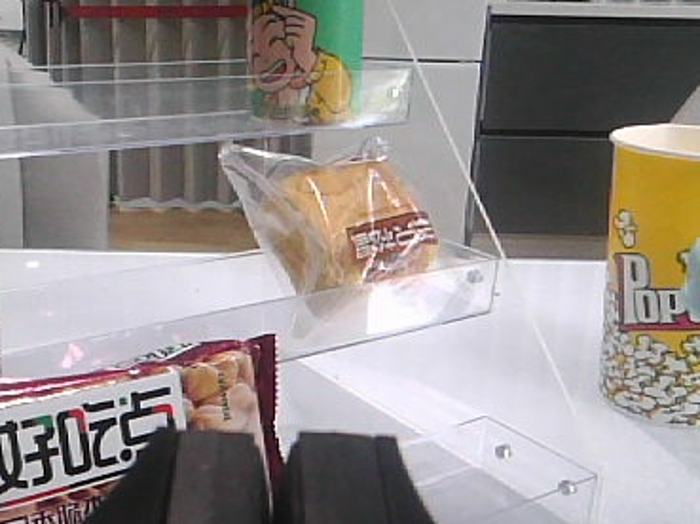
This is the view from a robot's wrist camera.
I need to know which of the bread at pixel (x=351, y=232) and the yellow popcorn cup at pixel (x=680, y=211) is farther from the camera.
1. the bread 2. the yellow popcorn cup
2
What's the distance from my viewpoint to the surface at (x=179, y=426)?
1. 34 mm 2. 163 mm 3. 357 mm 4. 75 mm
3
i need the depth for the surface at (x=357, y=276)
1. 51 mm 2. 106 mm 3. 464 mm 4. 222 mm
3
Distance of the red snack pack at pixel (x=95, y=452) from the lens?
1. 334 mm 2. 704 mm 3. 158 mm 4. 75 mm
1
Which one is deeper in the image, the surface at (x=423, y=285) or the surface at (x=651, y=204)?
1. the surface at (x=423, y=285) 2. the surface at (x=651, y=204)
2
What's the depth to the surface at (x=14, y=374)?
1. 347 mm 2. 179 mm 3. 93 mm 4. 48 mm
1
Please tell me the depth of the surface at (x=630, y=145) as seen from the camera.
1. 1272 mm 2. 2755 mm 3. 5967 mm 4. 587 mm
4
